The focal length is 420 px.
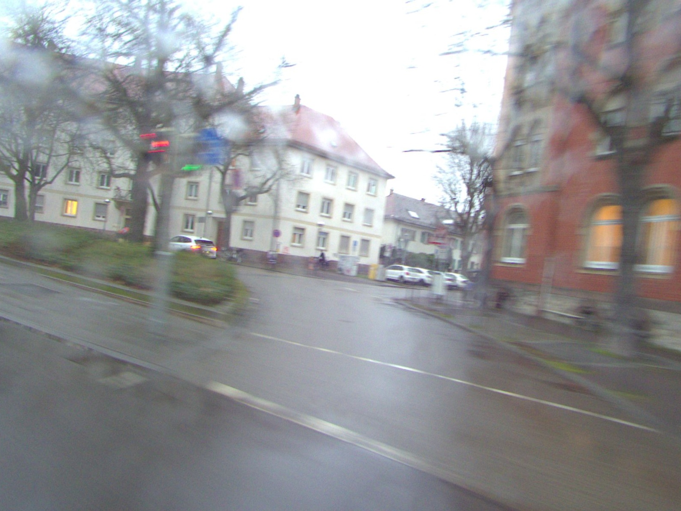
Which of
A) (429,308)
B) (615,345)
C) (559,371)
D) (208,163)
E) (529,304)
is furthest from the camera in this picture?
(529,304)

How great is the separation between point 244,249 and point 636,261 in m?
32.7

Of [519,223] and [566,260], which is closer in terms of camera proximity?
[566,260]

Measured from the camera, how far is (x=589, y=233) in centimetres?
1530

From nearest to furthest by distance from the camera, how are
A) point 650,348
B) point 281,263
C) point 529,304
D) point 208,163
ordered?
1. point 208,163
2. point 650,348
3. point 529,304
4. point 281,263

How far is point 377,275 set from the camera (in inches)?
1328

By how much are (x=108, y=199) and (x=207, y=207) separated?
1050 centimetres

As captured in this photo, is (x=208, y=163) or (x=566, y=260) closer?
(x=208, y=163)

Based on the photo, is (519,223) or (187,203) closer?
(519,223)

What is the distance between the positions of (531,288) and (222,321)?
13887mm

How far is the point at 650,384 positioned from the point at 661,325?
248 inches

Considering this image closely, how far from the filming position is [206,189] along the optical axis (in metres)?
40.2

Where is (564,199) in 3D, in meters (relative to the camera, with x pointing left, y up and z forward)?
(-9.01, 2.16, 16.57)

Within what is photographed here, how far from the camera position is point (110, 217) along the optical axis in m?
42.2

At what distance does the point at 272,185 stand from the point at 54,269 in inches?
1047

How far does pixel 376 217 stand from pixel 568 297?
28744mm

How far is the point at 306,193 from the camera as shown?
3776 centimetres

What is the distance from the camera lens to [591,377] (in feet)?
23.3

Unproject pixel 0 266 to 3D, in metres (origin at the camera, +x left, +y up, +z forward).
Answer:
(9.06, -0.29, 11.60)

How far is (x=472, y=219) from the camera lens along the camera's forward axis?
50.1m

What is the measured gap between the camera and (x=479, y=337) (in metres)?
10.4

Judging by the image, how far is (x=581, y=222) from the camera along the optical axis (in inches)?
614

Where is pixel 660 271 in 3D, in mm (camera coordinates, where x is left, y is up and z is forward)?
(-9795, -449, 12431)
